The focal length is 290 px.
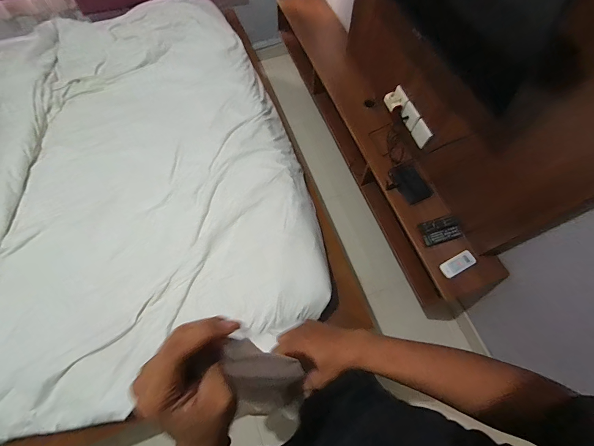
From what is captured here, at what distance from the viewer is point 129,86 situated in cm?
134.3

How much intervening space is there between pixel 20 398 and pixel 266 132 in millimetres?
1229

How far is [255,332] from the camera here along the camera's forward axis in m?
0.91

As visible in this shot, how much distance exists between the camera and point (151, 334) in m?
0.92

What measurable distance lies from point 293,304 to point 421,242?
22.28 inches

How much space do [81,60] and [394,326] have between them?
7.209ft

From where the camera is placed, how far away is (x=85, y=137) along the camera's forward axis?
1.27m

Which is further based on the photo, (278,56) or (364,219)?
(278,56)

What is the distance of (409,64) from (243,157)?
783 mm

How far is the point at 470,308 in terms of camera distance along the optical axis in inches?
55.77

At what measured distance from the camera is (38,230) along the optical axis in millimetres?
1091

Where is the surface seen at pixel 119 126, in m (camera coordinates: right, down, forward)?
(-0.787, -0.426, 1.284)

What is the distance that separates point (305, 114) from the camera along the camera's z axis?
6.353 ft

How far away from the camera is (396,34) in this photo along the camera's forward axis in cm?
119.3

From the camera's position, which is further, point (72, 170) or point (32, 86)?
point (32, 86)

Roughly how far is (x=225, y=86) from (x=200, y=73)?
13.7 cm

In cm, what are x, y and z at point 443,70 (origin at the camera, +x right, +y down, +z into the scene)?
(53.3, -55.5, 105.5)

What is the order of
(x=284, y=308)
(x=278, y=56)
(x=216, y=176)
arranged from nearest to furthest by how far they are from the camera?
(x=284, y=308) → (x=216, y=176) → (x=278, y=56)

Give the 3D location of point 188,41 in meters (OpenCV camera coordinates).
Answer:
(-0.558, -0.933, 1.496)

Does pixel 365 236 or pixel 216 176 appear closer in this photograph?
pixel 216 176

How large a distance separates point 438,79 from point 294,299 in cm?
97.5

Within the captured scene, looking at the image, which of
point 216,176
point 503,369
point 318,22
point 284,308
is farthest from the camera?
point 318,22

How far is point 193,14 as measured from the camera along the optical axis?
5.436ft
